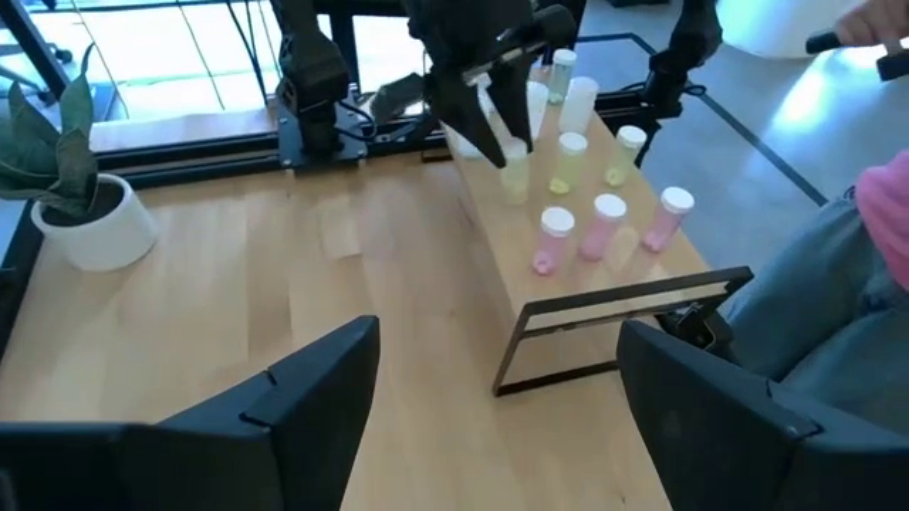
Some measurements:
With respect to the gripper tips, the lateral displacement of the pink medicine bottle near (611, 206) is twelve centimetres right.
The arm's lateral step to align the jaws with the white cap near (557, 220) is seven centimetres right.
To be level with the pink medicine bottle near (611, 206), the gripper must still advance twenty-eight centimetres.
